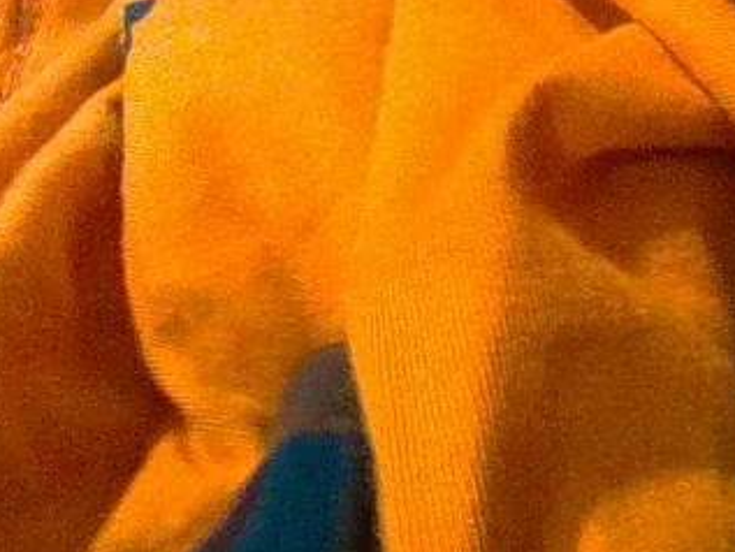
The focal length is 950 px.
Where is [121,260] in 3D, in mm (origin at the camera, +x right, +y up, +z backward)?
(-27, 1, -110)

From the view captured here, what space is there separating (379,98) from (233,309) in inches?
1.03

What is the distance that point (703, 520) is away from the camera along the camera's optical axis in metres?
0.068

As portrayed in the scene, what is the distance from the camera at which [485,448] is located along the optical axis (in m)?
0.067

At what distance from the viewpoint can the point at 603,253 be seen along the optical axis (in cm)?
8.0

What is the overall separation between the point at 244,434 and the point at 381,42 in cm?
4.5

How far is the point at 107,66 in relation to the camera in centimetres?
12.8

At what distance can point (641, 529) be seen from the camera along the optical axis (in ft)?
0.221

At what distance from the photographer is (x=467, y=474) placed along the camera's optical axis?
2.61 inches

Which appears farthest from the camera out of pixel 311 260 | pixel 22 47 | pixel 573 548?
pixel 22 47

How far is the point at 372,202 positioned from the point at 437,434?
0.080 feet

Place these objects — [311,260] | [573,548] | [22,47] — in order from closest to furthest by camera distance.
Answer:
[573,548]
[311,260]
[22,47]

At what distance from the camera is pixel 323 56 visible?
0.105m

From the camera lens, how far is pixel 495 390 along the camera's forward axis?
0.069 m

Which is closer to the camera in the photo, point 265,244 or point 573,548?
point 573,548

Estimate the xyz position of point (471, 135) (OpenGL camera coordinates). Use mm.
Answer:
(9, 12, -84)

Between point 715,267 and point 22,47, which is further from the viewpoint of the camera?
point 22,47

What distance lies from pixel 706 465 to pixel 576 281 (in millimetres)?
18

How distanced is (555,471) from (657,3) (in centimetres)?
4.3

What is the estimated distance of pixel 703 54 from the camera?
0.078m

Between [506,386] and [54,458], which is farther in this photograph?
[54,458]

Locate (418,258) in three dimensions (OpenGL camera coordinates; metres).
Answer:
(0.004, 0.001, -0.077)
